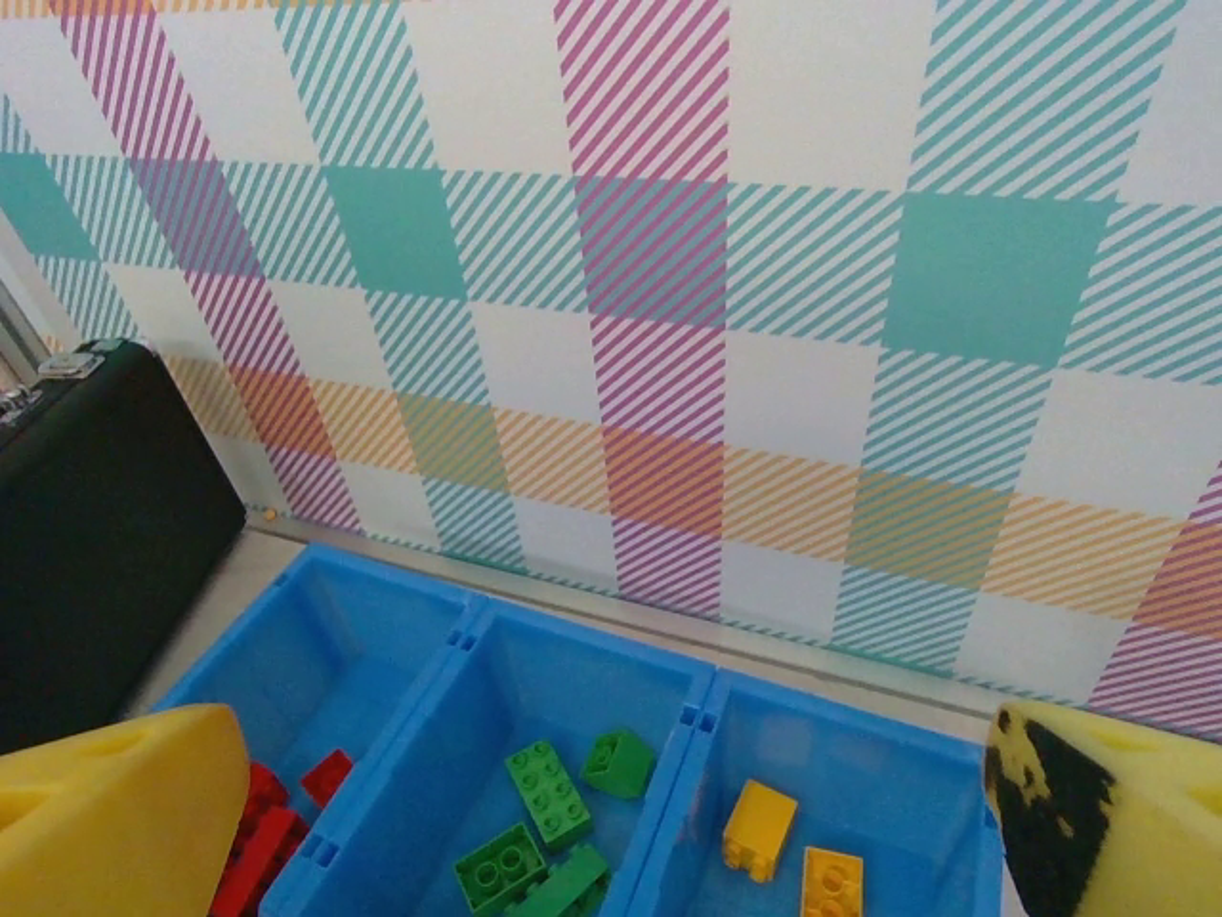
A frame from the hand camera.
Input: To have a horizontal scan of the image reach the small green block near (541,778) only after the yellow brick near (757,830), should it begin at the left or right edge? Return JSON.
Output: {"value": "right"}
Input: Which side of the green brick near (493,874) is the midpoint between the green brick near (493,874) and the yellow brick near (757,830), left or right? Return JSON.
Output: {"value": "right"}
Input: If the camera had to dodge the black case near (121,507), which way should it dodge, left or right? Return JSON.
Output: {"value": "right"}
